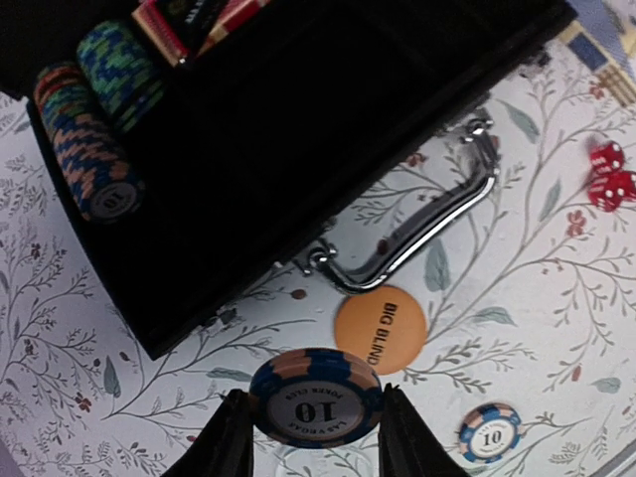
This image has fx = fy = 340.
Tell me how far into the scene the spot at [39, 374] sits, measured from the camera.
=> Roughly 21.2 cm
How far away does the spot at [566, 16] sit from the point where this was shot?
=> Roughly 11.9 cm
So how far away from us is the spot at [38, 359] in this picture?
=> Roughly 21.1 cm
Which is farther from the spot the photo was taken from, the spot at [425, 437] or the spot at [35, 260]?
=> The spot at [35, 260]
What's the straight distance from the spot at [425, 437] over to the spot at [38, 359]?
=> Roughly 30.8 cm
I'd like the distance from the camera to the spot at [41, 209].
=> Roughly 20.5 cm
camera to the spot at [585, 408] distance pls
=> Roughly 15.0 cm
